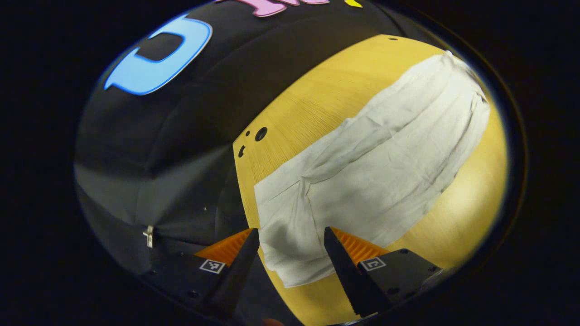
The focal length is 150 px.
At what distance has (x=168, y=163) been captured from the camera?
0.397 metres

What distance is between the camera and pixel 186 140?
416 mm

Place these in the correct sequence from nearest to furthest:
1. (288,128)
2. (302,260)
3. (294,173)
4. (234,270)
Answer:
1. (234,270)
2. (302,260)
3. (294,173)
4. (288,128)

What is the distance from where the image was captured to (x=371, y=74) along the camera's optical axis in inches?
10.33

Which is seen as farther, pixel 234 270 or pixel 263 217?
pixel 263 217

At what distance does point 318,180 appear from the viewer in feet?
0.776

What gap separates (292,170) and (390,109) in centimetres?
23.6

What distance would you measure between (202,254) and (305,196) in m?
0.191

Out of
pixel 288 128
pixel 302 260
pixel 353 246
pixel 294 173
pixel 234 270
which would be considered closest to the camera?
pixel 234 270

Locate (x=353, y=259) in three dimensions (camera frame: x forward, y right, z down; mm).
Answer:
(72, 44, 73)

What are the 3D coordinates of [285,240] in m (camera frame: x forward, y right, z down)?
(0.221, -0.008, 0.147)

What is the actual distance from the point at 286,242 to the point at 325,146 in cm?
20.7

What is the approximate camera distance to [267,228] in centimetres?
25.3

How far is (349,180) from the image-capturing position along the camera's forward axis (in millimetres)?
203

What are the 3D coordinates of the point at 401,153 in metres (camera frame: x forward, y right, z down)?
(0.164, 0.162, -0.020)

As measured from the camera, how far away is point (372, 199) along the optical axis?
0.169 meters

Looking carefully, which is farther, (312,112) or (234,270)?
(312,112)

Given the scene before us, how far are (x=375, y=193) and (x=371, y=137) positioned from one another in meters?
0.103

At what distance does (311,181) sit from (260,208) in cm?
13.5

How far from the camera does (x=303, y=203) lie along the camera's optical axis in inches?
9.29

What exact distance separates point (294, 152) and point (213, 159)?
1.269ft

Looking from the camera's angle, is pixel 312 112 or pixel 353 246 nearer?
pixel 353 246

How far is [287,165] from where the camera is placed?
30.0cm
